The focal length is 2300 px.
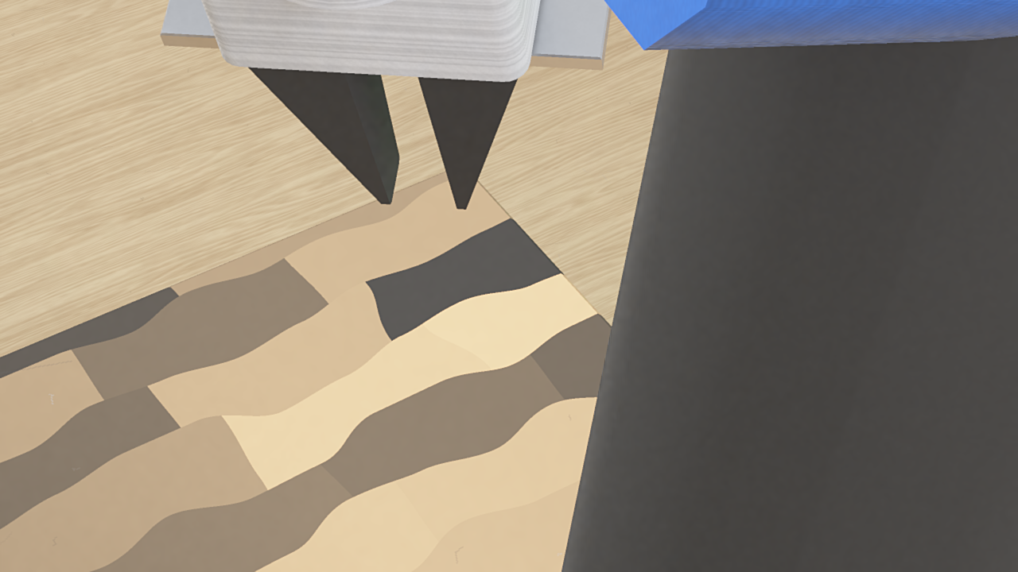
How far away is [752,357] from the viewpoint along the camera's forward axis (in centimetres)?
25.4

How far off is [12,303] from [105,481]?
3.594 feet

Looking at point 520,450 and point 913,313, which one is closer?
point 913,313

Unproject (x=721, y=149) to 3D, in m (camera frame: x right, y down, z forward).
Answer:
(0.022, -0.014, 0.243)

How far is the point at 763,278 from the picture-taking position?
24.5 centimetres

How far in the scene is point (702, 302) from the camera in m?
0.26

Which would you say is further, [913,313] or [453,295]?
[453,295]

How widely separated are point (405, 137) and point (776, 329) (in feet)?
5.73

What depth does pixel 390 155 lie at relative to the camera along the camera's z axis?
0.71 metres

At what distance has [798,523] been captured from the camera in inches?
10.44

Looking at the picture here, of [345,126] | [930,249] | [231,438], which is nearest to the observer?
[930,249]

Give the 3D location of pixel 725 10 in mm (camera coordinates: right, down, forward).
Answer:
(17, -22, 183)

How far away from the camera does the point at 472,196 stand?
85.7 centimetres

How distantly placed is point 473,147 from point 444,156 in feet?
0.04

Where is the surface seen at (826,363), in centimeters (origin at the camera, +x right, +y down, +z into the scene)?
(3.4, 0.8, 24.6)

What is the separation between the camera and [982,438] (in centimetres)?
24.6

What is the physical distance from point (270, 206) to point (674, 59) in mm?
1671

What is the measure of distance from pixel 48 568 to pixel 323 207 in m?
1.20

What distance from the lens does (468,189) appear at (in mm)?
694

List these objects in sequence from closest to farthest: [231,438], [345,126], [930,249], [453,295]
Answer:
[930,249]
[345,126]
[231,438]
[453,295]

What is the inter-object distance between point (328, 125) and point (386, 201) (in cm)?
4.7

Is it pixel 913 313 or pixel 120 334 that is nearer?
pixel 913 313

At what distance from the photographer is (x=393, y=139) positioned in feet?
2.32
